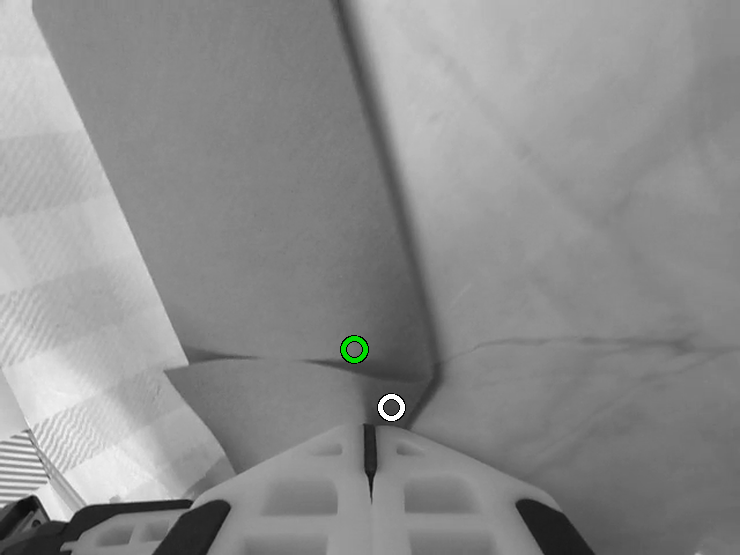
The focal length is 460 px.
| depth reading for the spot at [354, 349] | 8.8 centimeters |
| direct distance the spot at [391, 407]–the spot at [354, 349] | 1.3 centimeters |
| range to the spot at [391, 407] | 8.6 centimeters |
